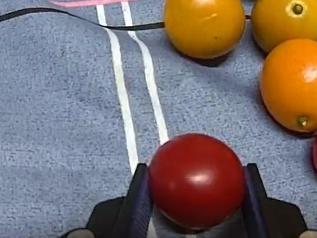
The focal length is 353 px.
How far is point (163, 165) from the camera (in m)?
0.107
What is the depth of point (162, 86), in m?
0.151
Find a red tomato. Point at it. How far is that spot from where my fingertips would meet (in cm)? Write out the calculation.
Where the fingertips would meet: at (193, 174), depth ≈ 13.1 cm
Red tomato: at (195, 178), depth ≈ 10.1 cm
Ahead = object depth − fingertip depth = 10.1 − 13.1 = -3.0 cm
Right of the fingertips ≈ 0.1 cm
Down from the fingertips ≈ -0.7 cm
Distance = √(ahead² + right² + down²) = √((-3.0)² + 0.1² + (-0.7)²) = 3.1 cm
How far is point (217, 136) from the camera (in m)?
0.144
